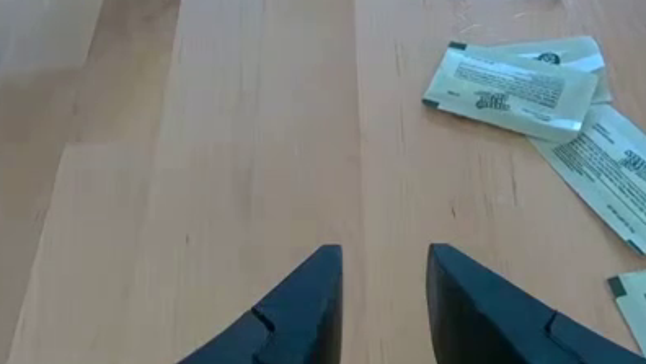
Find the real distance, not the image one, between the point at x=434, y=182 and the point at x=57, y=182. Report lengths in cm. -> 16.7 centimetres.
If I'm looking through this camera, how far away is the point at x=434, y=182? Report lengths in cm. -> 20.7 centimetres.
Which one is closer up, the point at x=57, y=182 or the point at x=581, y=191? -> The point at x=581, y=191.
Straight-line distance, the point at x=570, y=279 to the point at x=5, y=183? Report lengths in cm. -> 24.3 centimetres.
Need depth of the point at x=101, y=30 from the camera. Report lengths in cm. -> 28.1 centimetres.
Which has the larger depth value, the point at x=570, y=279 or the point at x=320, y=211? -> The point at x=320, y=211.
depth of the point at x=5, y=183
Report lengths in cm. -> 24.2 centimetres.
